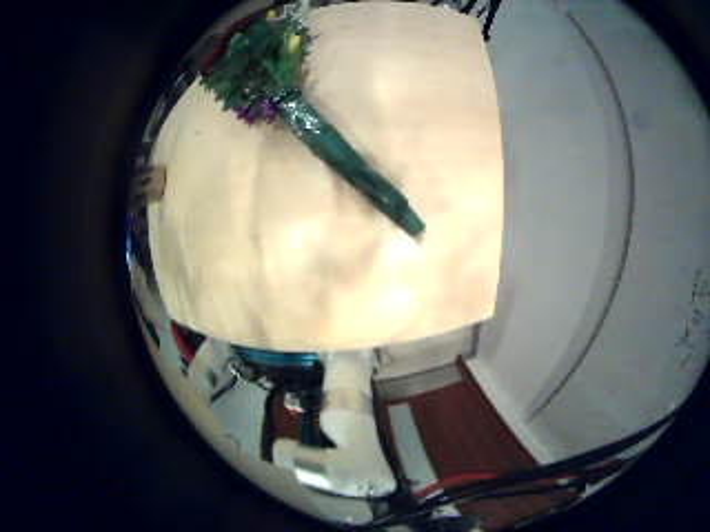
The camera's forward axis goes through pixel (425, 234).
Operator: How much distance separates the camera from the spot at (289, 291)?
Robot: about 221 millimetres
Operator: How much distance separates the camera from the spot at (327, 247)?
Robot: about 230 millimetres
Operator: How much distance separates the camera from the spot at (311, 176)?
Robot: about 203 millimetres
